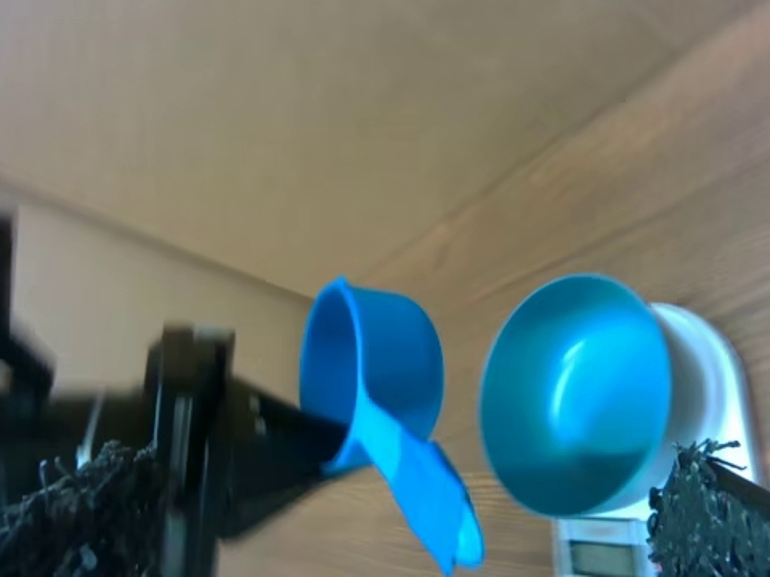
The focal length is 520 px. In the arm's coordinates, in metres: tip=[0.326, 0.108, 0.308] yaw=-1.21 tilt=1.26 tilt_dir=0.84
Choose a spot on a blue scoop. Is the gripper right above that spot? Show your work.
Blue scoop: at (372, 374)
Spot straight below the gripper: right of the image
Error right in the image ≈ -0.087 m
Error up in the image ≈ 0.062 m
Image right, in the arm's axes = (cos(yaw), sin(yaw)) = (cos(-1.21), sin(-1.21)) = (0.353, -0.936)
Image up, in the arm's axes = (-sin(yaw), cos(yaw)) = (0.936, 0.353)
Move = error right × image right + error up × image up = -0.087 × (0.353, -0.936) + 0.062 × (0.936, 0.353) = (0.027, 0.103) m
Target = tip + move = (0.326, 0.108) + (0.027, 0.103) = (0.353, 0.211) m
Length of the move = √(0.027² + 0.103²) = 0.106 m
Lined up (within 0.02 m)? 0.106 ≥ 0.02, so no
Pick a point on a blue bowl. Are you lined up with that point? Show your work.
Blue bowl: at (575, 385)
Spot straight below the gripper: right of the image
Error right in the image ≈ -0.174 m
Error up in the image ≈ 0.144 m
Image right, in the arm's axes = (cos(yaw), sin(yaw)) = (cos(-1.21), sin(-1.21)) = (0.353, -0.936)
Image up, in the arm's axes = (-sin(yaw), cos(yaw)) = (0.936, 0.353)
Move = error right × image right + error up × image up = -0.174 × (0.353, -0.936) + 0.144 × (0.936, 0.353) = (0.073, 0.214) m
Target = tip + move = (0.326, 0.108) + (0.073, 0.214) = (0.399, 0.322) m
Length of the move = √(0.073² + 0.214²) = 0.226 m
Lined up (within 0.02 m)? 0.226 ≥ 0.02, so no
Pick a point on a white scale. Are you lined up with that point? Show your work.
White scale: at (600, 539)
Spot straight below the gripper: right of the image
Error right in the image ≈ -0.190 m
Error up in the image ≈ 0.031 m
Image right, in the arm's axes = (cos(yaw), sin(yaw)) = (cos(-1.21), sin(-1.21)) = (0.353, -0.936)
Image up, in the arm's axes = (-sin(yaw), cos(yaw)) = (0.936, 0.353)
Move = error right × image right + error up × image up = -0.190 × (0.353, -0.936) + 0.031 × (0.936, 0.353) = (-0.038, 0.189) m
Target = tip + move = (0.326, 0.108) + (-0.038, 0.189) = (0.288, 0.297) m
Length of the move = √((-0.038)² + 0.189²) = 0.193 m
Lined up (within 0.02 m)? 0.193 ≥ 0.02, so no
